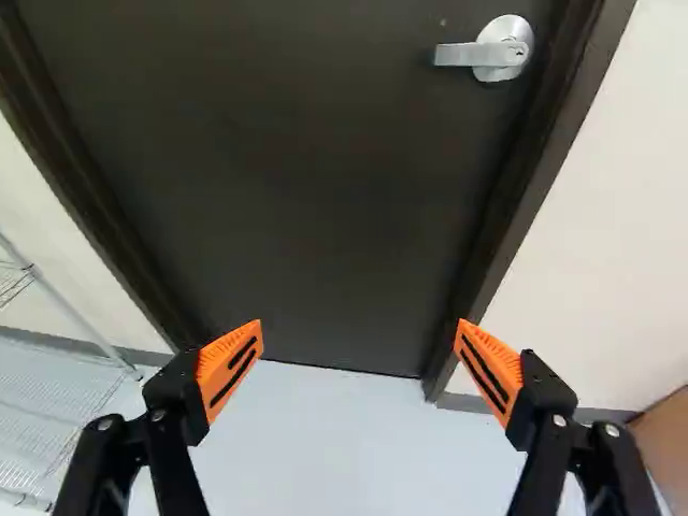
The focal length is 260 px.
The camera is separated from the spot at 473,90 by 0.400 m.
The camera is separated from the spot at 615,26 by 0.268 m.
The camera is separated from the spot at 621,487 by 0.079 m.
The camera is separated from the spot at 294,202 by 0.557 m.
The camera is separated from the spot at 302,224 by 0.589 m.
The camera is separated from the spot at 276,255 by 0.661 m.
